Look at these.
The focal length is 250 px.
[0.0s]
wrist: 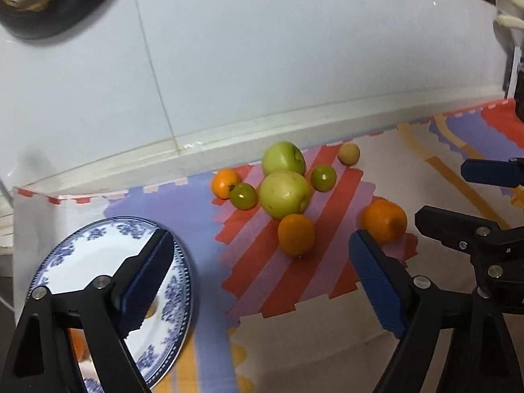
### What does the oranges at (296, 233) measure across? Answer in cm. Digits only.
3.1

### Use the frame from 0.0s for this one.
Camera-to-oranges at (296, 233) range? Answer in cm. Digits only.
19.8

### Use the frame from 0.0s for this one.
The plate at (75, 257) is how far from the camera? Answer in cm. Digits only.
21.6

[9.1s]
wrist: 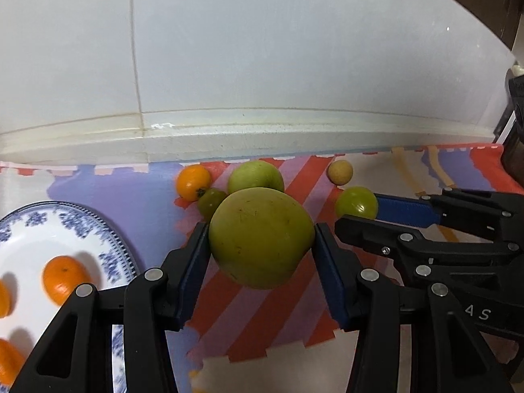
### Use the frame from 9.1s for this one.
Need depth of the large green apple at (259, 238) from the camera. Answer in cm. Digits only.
9.7

